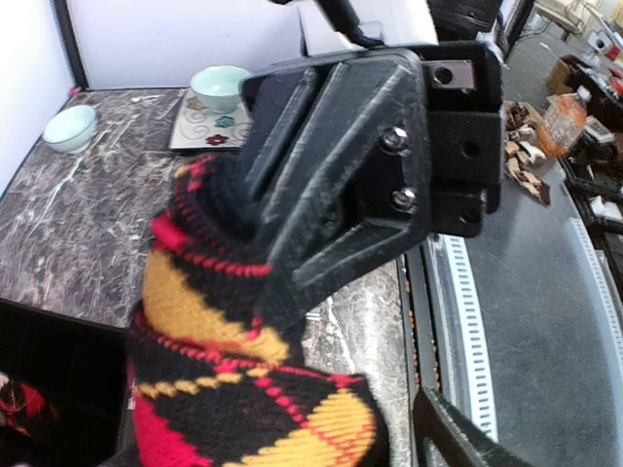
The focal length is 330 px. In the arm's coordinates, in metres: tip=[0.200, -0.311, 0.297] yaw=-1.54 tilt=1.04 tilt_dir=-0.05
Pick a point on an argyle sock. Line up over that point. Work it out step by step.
Argyle sock: at (228, 396)
Where the gripper would land: (311, 411)
Error right in the image: about -0.021 m
Error up in the image: about -0.002 m
Image right, in the arm's axes = (cos(yaw), sin(yaw)) = (cos(-1.54), sin(-1.54)) = (0.031, -1.000)
Image up, in the arm's axes = (-sin(yaw), cos(yaw)) = (1.000, 0.031)
Move = error right * image right + error up * image up = -0.021 * (0.031, -1.000) + (-0.002) * (1.000, 0.031) = (-0.003, 0.021) m
Goal = tip + move = (0.200, -0.311) + (-0.003, 0.021) = (0.197, -0.290) m
Distance to move = sqrt((-0.003)^2 + 0.021^2) = 0.021 m
Lined up to begin with (within 0.02 m)? 0.021 >= 0.02, so no
